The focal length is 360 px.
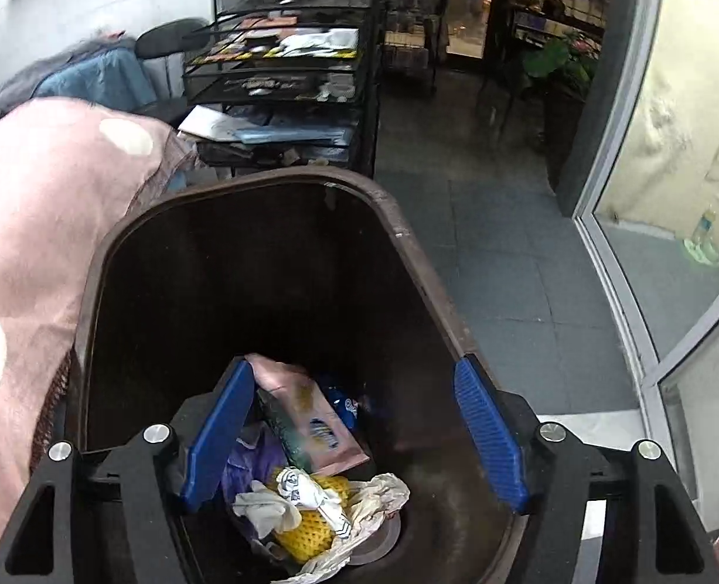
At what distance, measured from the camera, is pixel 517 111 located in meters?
2.42

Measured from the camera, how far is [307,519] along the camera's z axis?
28.4 centimetres

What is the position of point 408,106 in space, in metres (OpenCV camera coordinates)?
(0.353, -1.306, 2.295)

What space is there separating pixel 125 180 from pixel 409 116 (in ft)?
7.27

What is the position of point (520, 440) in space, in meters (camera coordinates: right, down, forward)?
(0.037, 0.035, 0.073)

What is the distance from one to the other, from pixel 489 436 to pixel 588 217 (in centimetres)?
154.9

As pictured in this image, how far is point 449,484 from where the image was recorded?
0.20 m

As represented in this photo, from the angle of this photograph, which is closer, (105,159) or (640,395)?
(105,159)

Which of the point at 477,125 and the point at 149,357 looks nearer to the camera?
the point at 149,357

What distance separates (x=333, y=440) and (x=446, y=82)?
3.30 meters

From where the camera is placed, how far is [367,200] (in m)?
0.25

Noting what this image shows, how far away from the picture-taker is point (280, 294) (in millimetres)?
345

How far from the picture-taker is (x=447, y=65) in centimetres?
311.6

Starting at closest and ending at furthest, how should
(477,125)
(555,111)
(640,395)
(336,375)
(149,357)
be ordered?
(149,357) → (336,375) → (640,395) → (555,111) → (477,125)

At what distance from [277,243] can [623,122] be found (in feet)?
4.45

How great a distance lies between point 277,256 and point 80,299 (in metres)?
0.17

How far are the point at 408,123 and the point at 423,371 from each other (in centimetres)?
216.4

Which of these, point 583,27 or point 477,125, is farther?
point 583,27

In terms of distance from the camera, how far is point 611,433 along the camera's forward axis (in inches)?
29.38

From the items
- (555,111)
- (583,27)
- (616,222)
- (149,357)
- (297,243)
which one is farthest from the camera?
(583,27)

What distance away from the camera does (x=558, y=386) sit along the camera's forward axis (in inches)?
33.77

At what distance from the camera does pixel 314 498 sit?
282 mm

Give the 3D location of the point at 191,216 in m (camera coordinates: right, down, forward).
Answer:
(-0.133, -0.058, 0.259)
